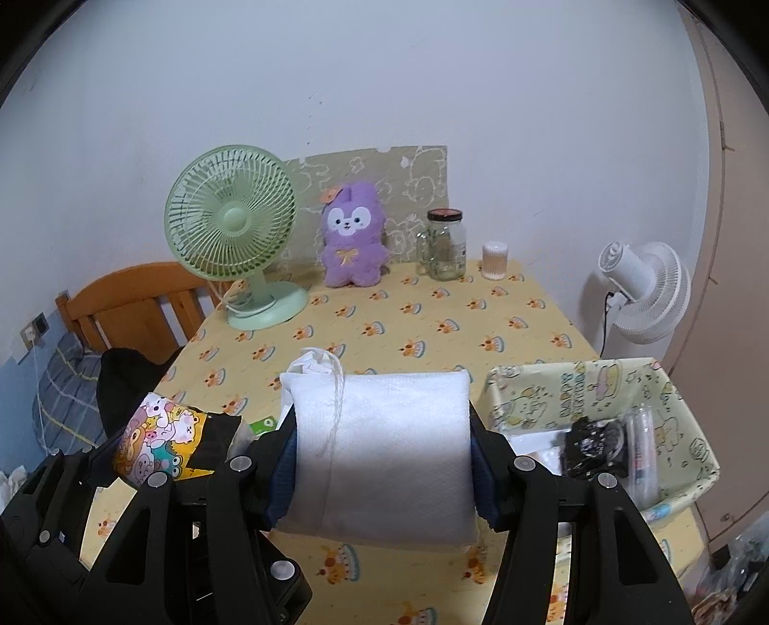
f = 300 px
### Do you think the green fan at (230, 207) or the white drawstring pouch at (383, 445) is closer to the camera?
white drawstring pouch

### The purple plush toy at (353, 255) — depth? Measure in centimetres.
57.4

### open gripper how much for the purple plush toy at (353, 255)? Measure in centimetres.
12.0

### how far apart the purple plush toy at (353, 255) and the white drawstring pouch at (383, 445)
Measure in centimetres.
52.2

